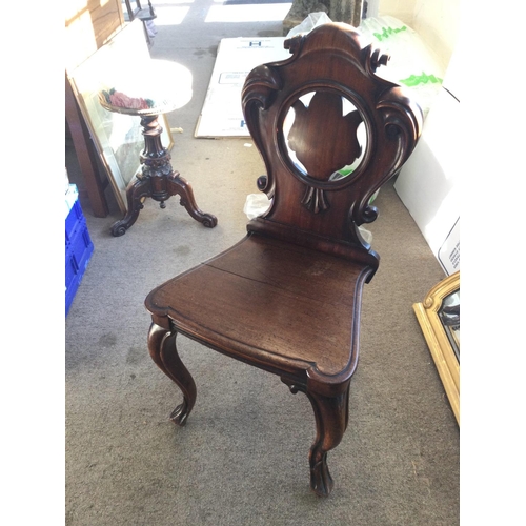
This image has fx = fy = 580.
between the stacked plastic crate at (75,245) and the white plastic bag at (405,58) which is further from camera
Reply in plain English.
That's the white plastic bag.
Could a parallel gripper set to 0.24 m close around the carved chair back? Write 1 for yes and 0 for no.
0
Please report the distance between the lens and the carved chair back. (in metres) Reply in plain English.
Its depth is about 1.22 m.
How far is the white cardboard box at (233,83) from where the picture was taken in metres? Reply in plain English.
2.84 m.
